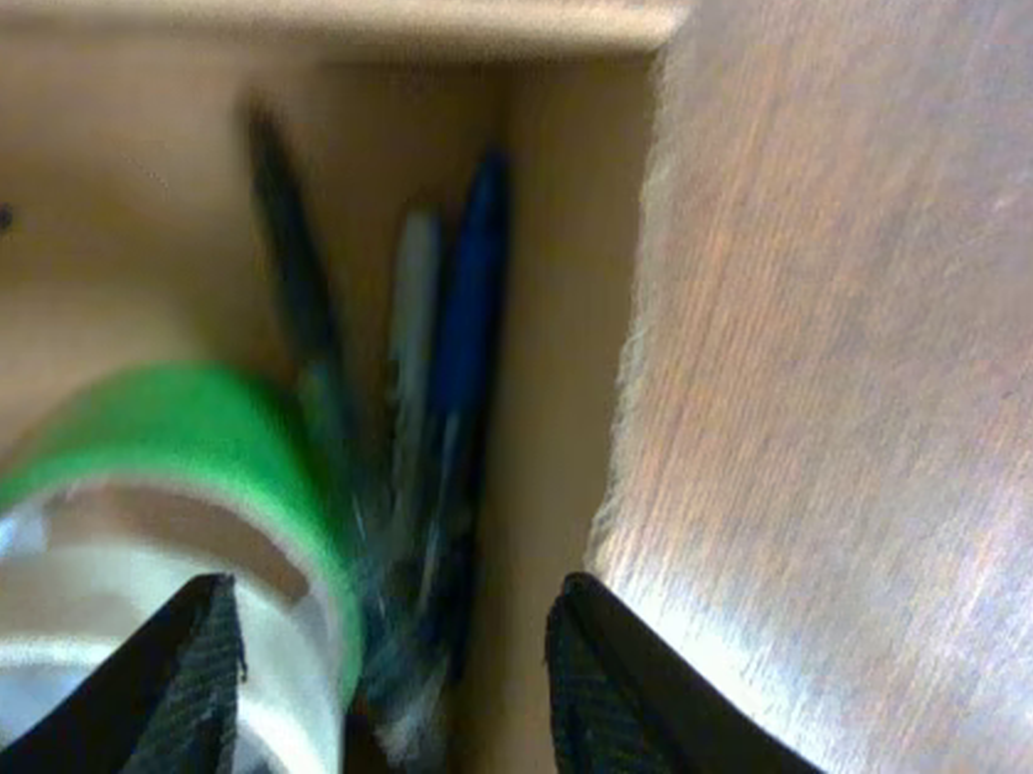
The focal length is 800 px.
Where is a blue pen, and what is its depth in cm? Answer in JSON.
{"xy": [474, 282], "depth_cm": 18.5}
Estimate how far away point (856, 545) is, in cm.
22.2
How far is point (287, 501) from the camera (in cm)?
16.0
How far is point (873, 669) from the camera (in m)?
0.236
